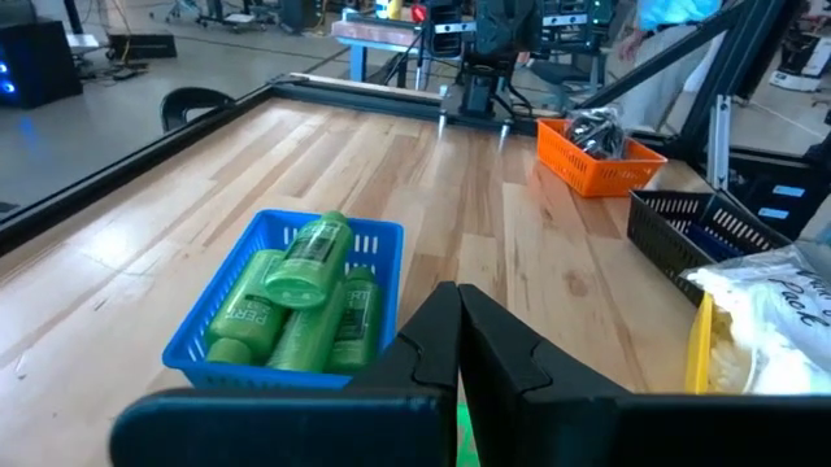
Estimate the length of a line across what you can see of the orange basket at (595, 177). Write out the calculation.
Actual span ≈ 15.4 cm
Edge pixels: (538, 148), (649, 179)
Span in pixels = √((649 − 538)² + (179 − 148)²) = 115 px
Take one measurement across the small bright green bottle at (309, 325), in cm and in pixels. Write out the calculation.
Actual span ≈ 2.9 cm
Edge pixels: (291, 316), (334, 337)
Span in pixels = √((334 − 291)² + (337 − 316)²) = 48 px
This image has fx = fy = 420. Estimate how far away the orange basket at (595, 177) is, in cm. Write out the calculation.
Distance = focal length × actual span / span in pixels = 420 × 15.4 / 115 = 56.2 cm
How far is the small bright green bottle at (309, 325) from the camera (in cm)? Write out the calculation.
Distance = focal length × actual span / span in pixels = 420 × 2.9 / 48 = 25.4 cm
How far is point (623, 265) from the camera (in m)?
0.424
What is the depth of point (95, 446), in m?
0.221
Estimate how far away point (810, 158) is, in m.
0.709
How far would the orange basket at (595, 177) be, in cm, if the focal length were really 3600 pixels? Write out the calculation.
Distance = focal length × actual span / span in pixels = 3600 × 15.4 / 115 = 482.1 cm
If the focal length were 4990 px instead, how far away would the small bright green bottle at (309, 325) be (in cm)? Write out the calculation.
Distance = focal length × actual span / span in pixels = 4990 × 2.9 / 48 = 301.5 cm
